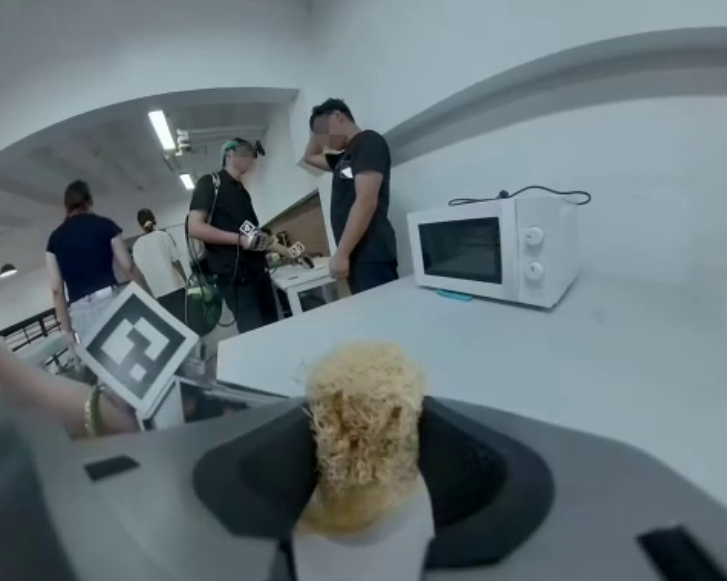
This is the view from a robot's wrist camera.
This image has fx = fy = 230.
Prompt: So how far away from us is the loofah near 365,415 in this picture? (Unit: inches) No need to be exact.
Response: It's roughly 3 in from the lens.

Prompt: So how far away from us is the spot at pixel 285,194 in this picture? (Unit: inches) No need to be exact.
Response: It's roughly 113 in from the lens.

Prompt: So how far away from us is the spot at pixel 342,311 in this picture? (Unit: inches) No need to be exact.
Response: It's roughly 28 in from the lens.

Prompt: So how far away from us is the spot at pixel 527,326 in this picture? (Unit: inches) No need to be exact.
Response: It's roughly 16 in from the lens.

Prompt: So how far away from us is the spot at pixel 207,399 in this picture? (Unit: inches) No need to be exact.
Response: It's roughly 6 in from the lens.

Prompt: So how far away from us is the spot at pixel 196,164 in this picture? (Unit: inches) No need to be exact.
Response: It's roughly 134 in from the lens.

